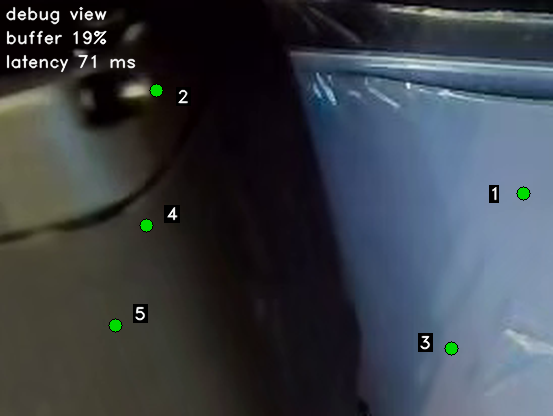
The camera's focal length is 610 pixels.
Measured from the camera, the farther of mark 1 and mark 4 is mark 1.
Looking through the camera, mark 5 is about 59 millimeters away.
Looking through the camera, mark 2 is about 51 millimeters away.
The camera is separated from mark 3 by 91 millimeters.
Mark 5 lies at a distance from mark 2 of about 22 millimeters.
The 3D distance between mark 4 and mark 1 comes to 48 millimeters.
